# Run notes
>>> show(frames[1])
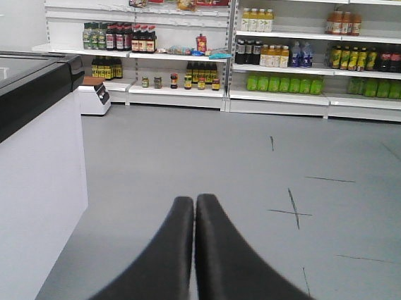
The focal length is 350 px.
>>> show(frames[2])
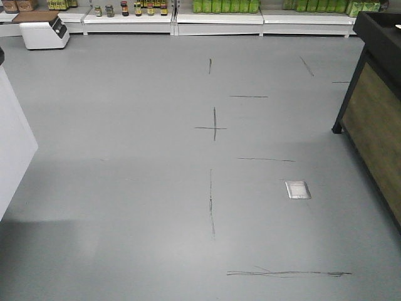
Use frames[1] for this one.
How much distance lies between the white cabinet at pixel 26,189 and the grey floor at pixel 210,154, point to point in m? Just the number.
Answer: 1.68
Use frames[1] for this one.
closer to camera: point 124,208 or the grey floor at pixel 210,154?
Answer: point 124,208
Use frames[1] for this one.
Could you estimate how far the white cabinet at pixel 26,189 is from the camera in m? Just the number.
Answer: 0.76
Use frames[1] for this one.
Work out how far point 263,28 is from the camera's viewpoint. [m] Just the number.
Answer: 3.02
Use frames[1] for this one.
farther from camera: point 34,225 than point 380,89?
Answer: no
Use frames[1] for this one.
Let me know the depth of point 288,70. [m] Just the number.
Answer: 3.11
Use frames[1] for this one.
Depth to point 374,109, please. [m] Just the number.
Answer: 3.15
